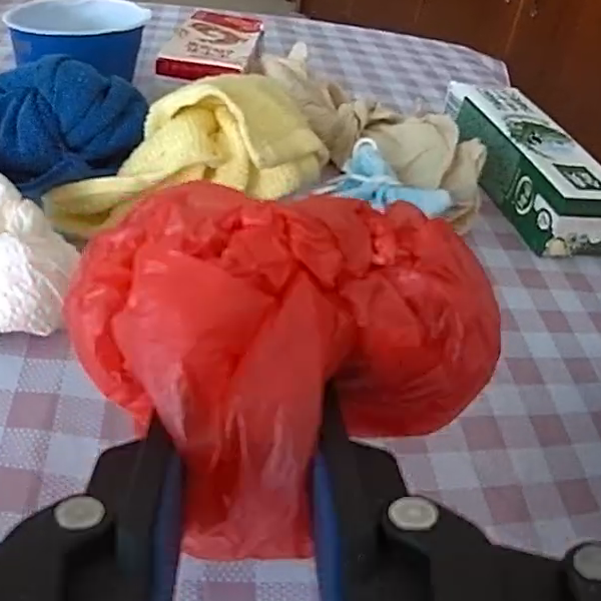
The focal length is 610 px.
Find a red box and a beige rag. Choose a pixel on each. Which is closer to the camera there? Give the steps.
Red box: pixel (211, 46), depth ≈ 35.4 cm
Beige rag: pixel (401, 140), depth ≈ 29.4 cm
Compare the depths: 29.4 < 35.4
Answer: beige rag
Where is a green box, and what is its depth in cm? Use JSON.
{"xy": [542, 181], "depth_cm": 27.5}
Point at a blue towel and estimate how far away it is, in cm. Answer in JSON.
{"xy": [46, 124], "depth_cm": 25.8}
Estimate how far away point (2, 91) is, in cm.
27.3
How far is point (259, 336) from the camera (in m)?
0.103
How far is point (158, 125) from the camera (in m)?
0.251
